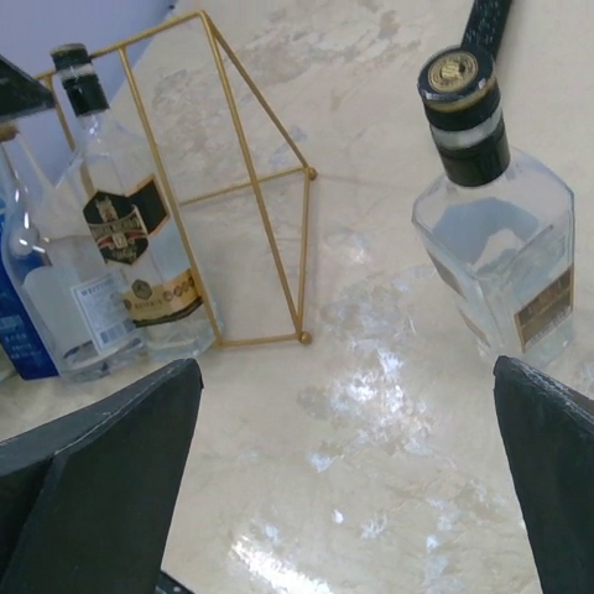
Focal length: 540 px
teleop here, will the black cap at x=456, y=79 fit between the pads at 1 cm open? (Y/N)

N

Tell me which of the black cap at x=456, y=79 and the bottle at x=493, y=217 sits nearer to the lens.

The black cap, I think.

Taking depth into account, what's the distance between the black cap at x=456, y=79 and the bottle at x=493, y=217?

The distance is about 74 mm.

